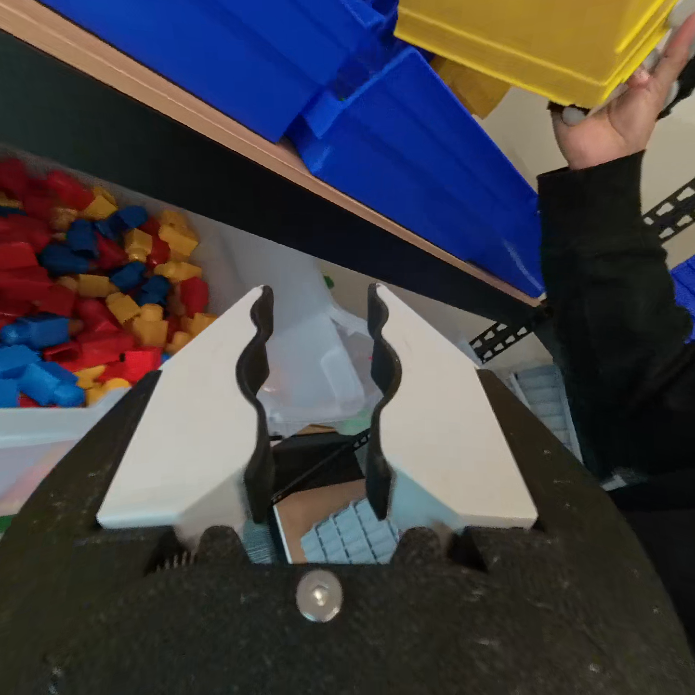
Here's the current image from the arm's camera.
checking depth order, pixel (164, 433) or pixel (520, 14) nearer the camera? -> pixel (164, 433)
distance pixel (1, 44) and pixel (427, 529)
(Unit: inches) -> around 9.9 inches
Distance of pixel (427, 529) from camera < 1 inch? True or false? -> false
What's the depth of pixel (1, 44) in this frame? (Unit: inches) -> around 6.2 inches
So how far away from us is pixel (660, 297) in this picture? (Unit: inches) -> around 15.6 inches
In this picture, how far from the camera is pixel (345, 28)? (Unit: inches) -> around 8.9 inches
